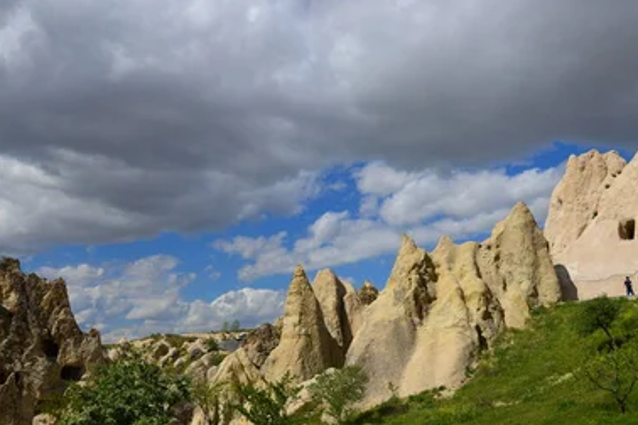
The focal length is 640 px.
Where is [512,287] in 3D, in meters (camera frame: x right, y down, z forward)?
(12.39, 4.81, 40.15)

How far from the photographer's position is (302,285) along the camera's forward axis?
1704 inches

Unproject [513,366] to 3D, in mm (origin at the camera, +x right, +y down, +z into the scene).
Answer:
(9899, 7840, 31600)

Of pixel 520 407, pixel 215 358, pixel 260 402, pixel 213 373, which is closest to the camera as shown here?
pixel 520 407

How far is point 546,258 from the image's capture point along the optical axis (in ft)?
134

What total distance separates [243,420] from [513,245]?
67.4 ft

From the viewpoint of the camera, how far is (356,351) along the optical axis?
1444 inches

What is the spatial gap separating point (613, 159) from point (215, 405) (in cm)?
4358

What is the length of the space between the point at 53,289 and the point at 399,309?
104 ft

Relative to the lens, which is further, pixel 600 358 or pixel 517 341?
pixel 517 341

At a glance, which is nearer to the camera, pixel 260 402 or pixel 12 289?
pixel 260 402

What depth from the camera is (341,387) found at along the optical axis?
31492 millimetres

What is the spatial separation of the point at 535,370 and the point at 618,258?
14.7 metres

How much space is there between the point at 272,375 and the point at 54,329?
21.4 m

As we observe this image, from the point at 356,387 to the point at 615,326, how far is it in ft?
42.5

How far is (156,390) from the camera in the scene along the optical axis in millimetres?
27419

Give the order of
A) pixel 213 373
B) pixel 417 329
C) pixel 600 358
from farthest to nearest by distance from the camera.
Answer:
1. pixel 213 373
2. pixel 417 329
3. pixel 600 358

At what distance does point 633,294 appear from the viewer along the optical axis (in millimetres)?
37543

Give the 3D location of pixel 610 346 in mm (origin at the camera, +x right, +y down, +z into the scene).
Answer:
(13079, 6021, 27689)

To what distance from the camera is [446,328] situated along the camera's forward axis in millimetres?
36258

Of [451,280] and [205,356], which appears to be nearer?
[451,280]

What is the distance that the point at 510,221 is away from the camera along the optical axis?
42.4 meters

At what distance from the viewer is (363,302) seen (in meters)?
54.4
